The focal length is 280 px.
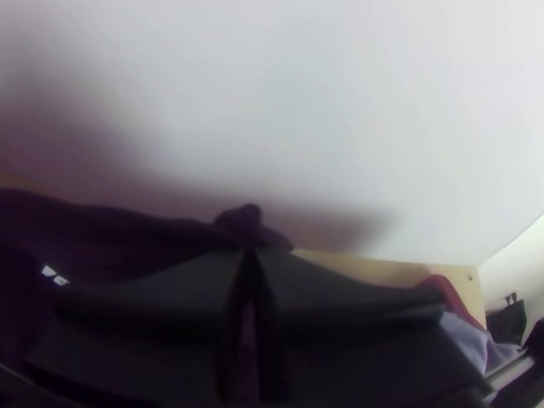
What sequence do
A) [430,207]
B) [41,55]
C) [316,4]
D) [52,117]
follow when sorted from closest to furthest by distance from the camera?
1. [316,4]
2. [41,55]
3. [52,117]
4. [430,207]

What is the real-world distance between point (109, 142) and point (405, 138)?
395 mm

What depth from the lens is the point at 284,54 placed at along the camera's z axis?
231 millimetres

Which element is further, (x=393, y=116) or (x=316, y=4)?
(x=393, y=116)

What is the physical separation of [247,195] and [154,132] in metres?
0.16

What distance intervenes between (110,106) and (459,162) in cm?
46.9

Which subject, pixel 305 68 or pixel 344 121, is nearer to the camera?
pixel 305 68

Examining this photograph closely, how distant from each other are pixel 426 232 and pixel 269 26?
1.444ft

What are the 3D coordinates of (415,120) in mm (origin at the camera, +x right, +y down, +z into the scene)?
(166, -91, 275)

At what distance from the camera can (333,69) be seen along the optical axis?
240 mm

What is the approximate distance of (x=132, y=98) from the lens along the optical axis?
0.28 metres

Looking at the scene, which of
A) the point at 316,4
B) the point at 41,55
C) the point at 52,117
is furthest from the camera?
the point at 52,117

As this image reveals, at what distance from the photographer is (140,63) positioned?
0.24 metres

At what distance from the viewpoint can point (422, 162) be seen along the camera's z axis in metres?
0.33

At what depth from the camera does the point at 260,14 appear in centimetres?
20.0

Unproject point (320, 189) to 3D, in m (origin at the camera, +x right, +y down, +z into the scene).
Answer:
(0.068, -0.020, 0.385)

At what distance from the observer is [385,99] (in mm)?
260

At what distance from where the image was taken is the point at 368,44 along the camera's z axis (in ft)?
0.70

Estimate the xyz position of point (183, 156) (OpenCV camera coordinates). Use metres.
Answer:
(-0.118, -0.063, 0.354)

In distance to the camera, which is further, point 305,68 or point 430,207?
point 430,207

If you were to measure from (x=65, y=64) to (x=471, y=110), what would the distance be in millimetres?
493

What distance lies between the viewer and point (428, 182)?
0.35 m

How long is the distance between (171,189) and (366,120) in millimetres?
300
